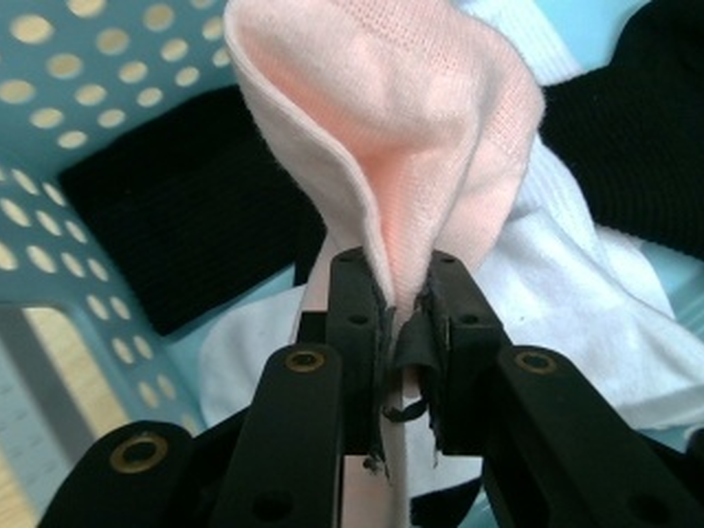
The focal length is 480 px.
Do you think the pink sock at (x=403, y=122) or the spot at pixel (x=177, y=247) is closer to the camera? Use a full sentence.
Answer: Between the pink sock at (x=403, y=122) and the spot at pixel (x=177, y=247), the one closer to the camera is the pink sock at (x=403, y=122).
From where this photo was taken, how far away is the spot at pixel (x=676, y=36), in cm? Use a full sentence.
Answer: The spot at pixel (x=676, y=36) sits 20.3 centimeters from the camera.
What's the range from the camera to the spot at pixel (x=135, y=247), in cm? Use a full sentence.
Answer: The z-distance from the camera to the spot at pixel (x=135, y=247) is 17.2 centimeters.
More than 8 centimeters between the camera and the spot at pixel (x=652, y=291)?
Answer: Yes.
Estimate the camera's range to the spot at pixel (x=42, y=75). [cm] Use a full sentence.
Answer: The estimated depth of the spot at pixel (x=42, y=75) from the camera is 13.4 centimeters.
